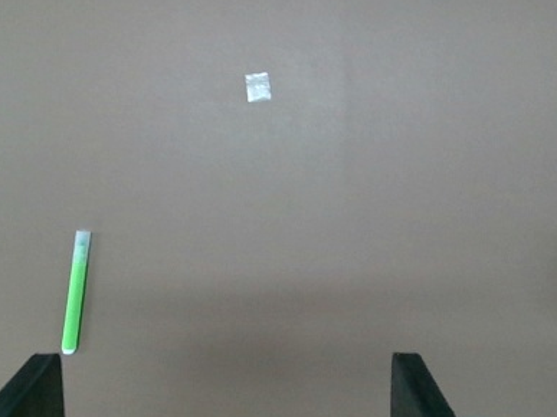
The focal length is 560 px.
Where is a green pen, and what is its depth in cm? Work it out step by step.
Position in the image: (81, 242)
Edges: (68, 354), (83, 230)
Span in pixels = √((83 − 68)² + (354 − 230)²) = 125 px
Actual span ≈ 13.5 cm
Distance = focal length × actual span ÷ span in pixels = 560 × 13.5 ÷ 125 = 60.5 cm
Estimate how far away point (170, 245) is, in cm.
59.8
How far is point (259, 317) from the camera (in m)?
0.591
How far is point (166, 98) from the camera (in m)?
0.602
